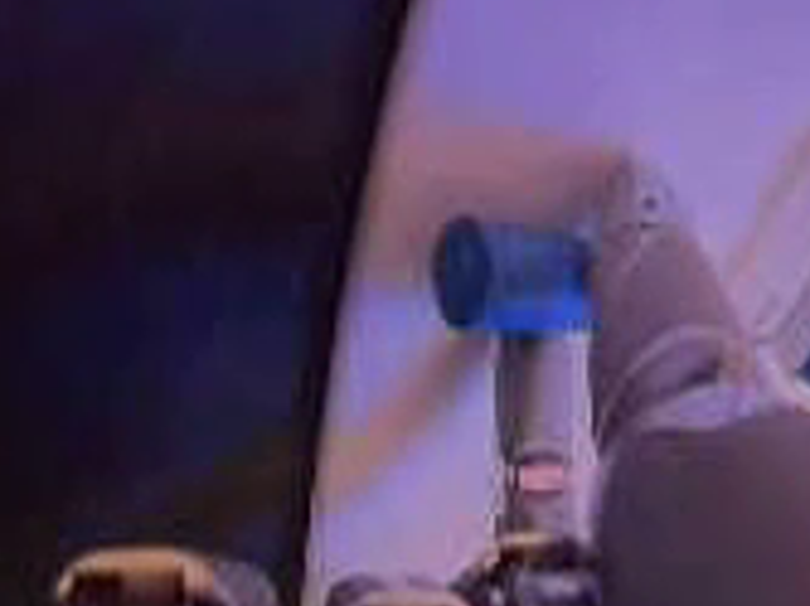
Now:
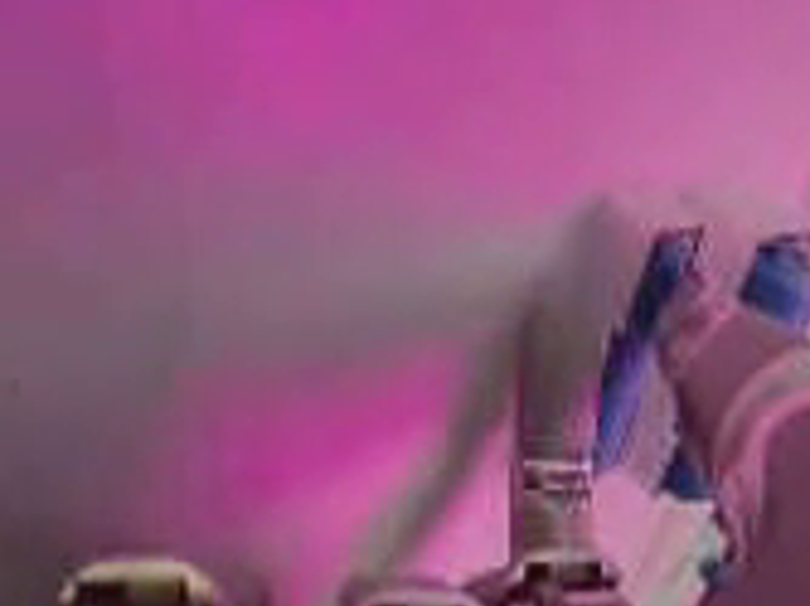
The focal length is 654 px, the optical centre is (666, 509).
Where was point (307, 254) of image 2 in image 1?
[674, 77]
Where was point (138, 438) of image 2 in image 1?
[531, 153]
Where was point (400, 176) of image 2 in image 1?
[738, 51]
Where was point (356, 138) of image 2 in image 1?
[729, 13]
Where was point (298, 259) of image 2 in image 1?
[668, 77]
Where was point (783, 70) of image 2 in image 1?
out of view
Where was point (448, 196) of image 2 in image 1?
[755, 77]
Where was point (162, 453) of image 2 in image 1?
[538, 172]
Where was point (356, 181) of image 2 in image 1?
[717, 42]
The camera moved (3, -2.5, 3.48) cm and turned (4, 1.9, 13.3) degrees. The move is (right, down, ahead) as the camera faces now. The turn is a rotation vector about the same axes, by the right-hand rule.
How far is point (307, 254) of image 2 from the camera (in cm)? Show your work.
In image 1: (674, 77)
Lens distortion: too large to triangulate
Estimated depth ≈ 7.3 cm
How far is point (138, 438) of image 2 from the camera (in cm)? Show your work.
In image 1: (531, 153)
Lens distortion: too large to triangulate
Estimated depth ≈ 6.3 cm
